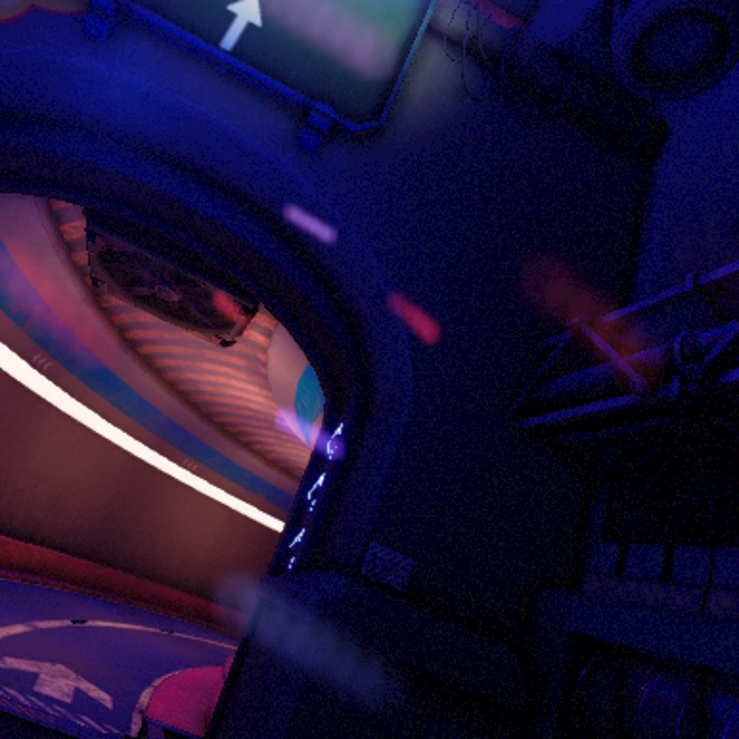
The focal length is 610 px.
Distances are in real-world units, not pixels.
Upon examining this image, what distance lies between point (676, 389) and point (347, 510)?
681cm

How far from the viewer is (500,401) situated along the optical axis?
45.2ft

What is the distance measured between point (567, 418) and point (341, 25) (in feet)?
33.0

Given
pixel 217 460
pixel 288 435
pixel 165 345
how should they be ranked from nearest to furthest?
pixel 165 345
pixel 288 435
pixel 217 460

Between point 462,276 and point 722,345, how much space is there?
595 cm

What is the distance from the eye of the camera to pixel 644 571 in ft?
36.2

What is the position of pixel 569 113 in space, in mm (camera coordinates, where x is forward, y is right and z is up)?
(16042, 5148, 6735)

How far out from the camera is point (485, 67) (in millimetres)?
15968

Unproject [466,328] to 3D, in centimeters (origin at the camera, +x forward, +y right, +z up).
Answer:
(1387, 207, 98)

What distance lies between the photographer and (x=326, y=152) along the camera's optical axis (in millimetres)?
13512

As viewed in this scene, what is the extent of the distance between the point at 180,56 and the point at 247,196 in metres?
3.53

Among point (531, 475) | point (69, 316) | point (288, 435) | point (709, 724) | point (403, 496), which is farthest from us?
point (288, 435)

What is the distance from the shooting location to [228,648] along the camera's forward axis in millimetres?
36307

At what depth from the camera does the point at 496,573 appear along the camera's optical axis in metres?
12.8

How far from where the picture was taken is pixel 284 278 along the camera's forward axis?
50.7ft

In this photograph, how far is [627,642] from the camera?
34.8 feet

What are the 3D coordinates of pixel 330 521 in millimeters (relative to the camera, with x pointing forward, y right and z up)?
(14134, -966, -3358)

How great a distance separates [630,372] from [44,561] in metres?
31.5

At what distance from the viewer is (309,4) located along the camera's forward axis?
13481 millimetres

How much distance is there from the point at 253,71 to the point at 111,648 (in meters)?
20.4

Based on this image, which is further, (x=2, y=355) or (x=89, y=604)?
(x=89, y=604)

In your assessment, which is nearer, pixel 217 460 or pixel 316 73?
pixel 316 73
